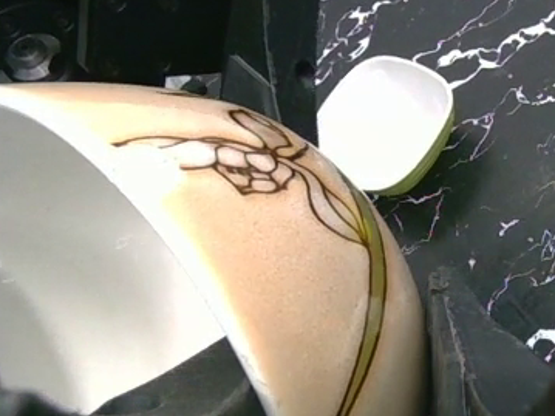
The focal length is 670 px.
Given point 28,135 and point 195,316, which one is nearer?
point 28,135

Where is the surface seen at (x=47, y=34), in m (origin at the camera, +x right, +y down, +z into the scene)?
(-0.056, -0.043, 0.180)

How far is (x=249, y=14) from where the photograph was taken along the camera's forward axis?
0.620 ft

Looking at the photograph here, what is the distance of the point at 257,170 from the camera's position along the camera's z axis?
10.1 cm

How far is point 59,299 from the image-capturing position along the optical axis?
0.548ft

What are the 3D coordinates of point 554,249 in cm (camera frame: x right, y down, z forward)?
(18.0, 2.8, 41.5)

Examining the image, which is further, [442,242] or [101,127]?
[442,242]

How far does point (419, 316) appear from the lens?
4.49 inches

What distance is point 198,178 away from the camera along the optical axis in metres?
0.094

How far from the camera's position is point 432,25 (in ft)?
1.806

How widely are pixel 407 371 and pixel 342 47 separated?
0.520m

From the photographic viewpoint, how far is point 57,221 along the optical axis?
0.515ft

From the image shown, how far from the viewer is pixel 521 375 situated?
0.262ft

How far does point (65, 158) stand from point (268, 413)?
0.264 ft

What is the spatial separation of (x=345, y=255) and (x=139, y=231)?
0.072m

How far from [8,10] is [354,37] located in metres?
0.452

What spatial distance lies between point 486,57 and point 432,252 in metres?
0.166

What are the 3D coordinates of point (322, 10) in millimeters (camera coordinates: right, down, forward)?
(43, -186, 631)

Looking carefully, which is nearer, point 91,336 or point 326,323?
point 326,323

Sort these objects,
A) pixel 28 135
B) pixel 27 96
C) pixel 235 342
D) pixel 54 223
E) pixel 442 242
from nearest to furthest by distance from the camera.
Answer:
pixel 235 342 < pixel 27 96 < pixel 28 135 < pixel 54 223 < pixel 442 242

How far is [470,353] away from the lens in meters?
0.089

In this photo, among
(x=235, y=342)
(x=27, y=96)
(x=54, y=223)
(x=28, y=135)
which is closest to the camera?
(x=235, y=342)

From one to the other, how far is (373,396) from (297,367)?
0.053 ft
